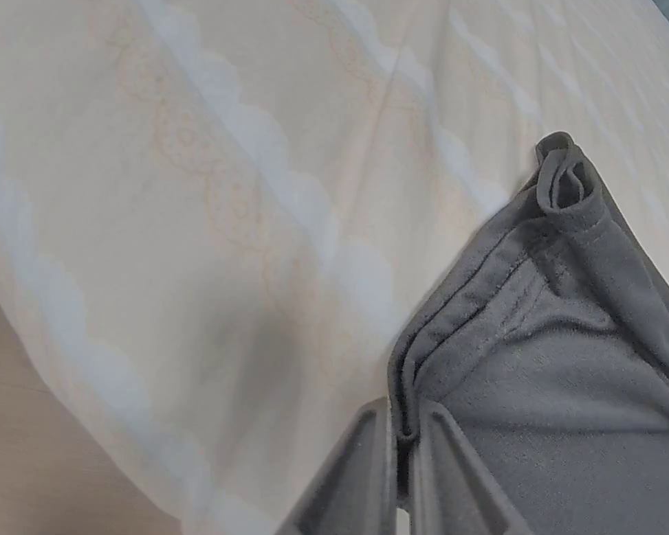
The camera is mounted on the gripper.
**Question:** Say how far the spot at x=560, y=144 is from the spot at x=299, y=51.
(A) 6.7 centimetres
(B) 3.4 centimetres
(C) 1.7 centimetres
(D) 13.5 centimetres
**Answer:** (D) 13.5 centimetres

**Question:** I'd like to know the distance between the spot at x=587, y=134 and the spot at x=222, y=283.
(A) 23.5 centimetres
(B) 48.7 centimetres
(C) 209.6 centimetres
(D) 101.0 centimetres
**Answer:** (A) 23.5 centimetres

**Question:** Measure how far the spot at x=506, y=9 and the spot at x=342, y=302 are from each other.
(A) 24.3 centimetres
(B) 40.2 centimetres
**Answer:** (A) 24.3 centimetres

**Question:** Work out how far the spot at x=587, y=134 is from the camera's viewpoint.
(A) 38.5 centimetres
(B) 18.8 centimetres
(C) 78.8 centimetres
(D) 9.2 centimetres
**Answer:** (B) 18.8 centimetres

**Question:** the depth at the spot at x=222, y=283?
(A) 10.1 centimetres
(B) 15.9 centimetres
**Answer:** (A) 10.1 centimetres

**Question:** From the camera, how far is the spot at x=560, y=144?
(A) 9.1 centimetres
(B) 15.1 centimetres
(C) 25.1 centimetres
(D) 41.7 centimetres
**Answer:** (B) 15.1 centimetres

